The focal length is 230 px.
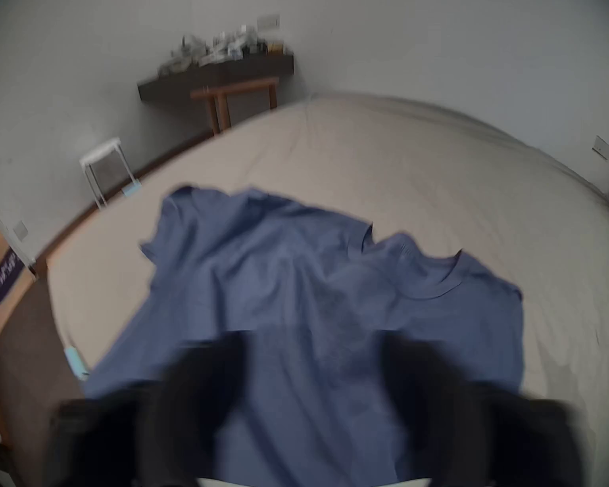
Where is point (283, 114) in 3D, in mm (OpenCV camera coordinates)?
(-84, -488, 765)

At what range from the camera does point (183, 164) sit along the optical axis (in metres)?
0.514

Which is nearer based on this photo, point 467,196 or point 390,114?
point 467,196

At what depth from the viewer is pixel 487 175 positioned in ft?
1.502

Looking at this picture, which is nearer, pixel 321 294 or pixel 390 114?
pixel 321 294

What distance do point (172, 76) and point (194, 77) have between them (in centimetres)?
21.4

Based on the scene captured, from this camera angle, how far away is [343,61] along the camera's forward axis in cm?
96.4

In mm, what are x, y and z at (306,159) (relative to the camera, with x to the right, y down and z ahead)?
(4, -194, 494)

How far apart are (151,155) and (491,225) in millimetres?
2037

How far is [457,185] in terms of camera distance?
0.417 meters

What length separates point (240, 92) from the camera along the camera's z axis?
77.7 cm

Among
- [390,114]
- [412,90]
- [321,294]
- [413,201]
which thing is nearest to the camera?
[321,294]

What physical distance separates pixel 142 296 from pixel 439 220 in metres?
0.477

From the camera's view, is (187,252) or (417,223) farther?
(417,223)

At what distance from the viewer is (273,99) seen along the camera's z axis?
3.240 feet

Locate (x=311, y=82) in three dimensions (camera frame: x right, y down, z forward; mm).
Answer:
(32, -976, 1143)

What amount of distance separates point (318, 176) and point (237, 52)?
1002 mm

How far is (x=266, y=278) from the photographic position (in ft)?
0.865

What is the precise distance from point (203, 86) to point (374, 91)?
0.890 metres

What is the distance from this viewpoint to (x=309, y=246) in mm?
290

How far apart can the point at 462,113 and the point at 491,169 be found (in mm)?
643

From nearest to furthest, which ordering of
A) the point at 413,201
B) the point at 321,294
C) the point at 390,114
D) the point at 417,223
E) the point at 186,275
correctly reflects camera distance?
the point at 321,294 < the point at 186,275 < the point at 417,223 < the point at 413,201 < the point at 390,114

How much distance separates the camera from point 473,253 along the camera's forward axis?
289 mm
